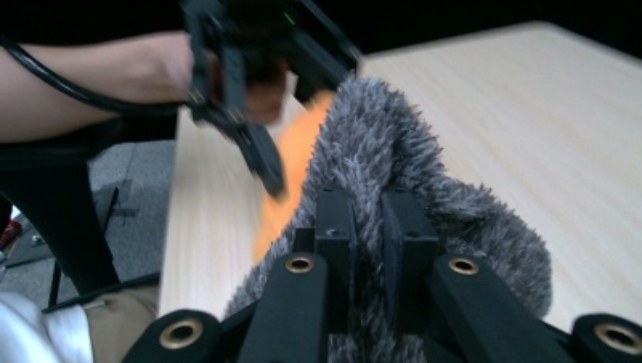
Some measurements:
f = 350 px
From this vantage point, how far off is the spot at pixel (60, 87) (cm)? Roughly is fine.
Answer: 30 cm
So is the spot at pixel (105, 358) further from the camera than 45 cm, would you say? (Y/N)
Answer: N
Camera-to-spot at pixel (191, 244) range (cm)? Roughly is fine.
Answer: 30 cm
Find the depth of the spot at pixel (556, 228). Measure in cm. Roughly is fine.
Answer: 27 cm
